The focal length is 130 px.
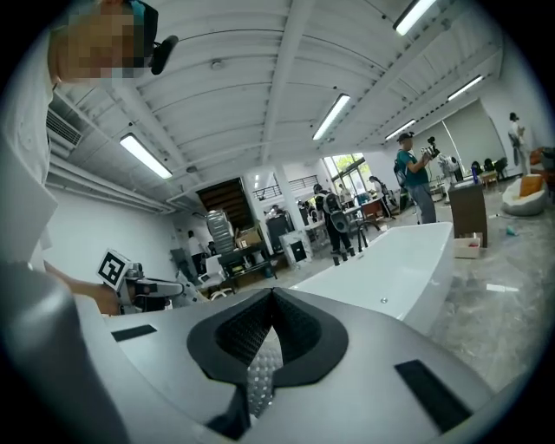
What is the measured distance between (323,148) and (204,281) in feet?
15.804

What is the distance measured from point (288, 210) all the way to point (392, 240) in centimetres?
246.1

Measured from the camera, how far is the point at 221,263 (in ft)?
8.224

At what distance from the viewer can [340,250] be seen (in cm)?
264.2

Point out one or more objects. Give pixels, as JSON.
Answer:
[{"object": "bathtub", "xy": [391, 269]}]

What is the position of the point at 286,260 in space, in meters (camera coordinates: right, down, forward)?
(0.301, 0.934, 3.171)

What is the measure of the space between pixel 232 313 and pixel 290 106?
9.022 feet

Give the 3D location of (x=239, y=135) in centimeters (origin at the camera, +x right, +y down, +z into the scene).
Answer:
(-67.1, -169.4, 223.4)

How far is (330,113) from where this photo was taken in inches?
69.59

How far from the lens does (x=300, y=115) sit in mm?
2126

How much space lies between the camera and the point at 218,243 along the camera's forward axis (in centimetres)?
317.2

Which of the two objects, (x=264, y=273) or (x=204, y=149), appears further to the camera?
(x=264, y=273)

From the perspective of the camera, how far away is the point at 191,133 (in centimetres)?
172.0

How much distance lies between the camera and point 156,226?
2.854 meters

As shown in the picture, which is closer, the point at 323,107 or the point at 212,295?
the point at 323,107

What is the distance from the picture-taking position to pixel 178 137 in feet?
5.439

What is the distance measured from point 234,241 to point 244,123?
2615mm
